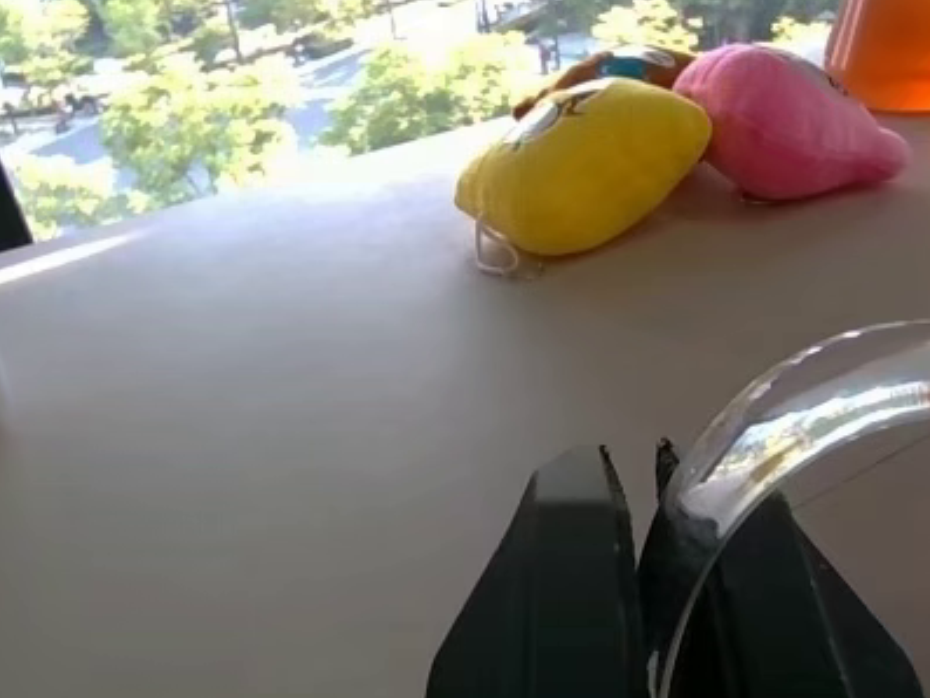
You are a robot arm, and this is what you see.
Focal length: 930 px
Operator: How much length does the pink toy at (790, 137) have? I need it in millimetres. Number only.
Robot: 90
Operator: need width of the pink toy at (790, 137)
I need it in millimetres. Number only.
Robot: 58
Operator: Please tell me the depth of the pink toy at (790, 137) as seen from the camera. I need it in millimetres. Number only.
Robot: 403
